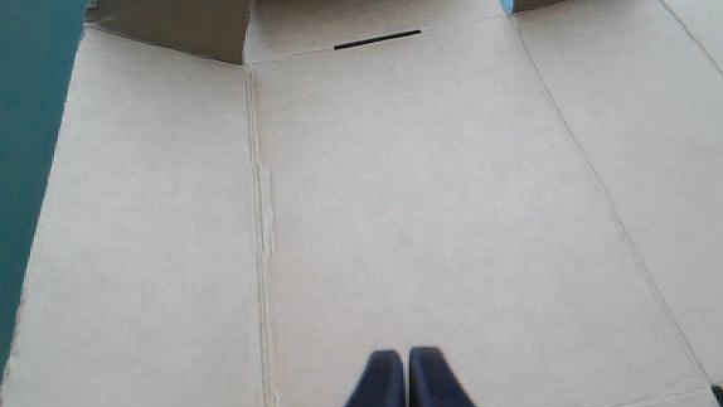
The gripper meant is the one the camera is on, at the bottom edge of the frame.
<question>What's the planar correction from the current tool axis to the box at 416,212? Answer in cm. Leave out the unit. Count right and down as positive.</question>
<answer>[+0.9, +3.1]</answer>
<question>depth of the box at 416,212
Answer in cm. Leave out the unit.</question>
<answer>31.4</answer>
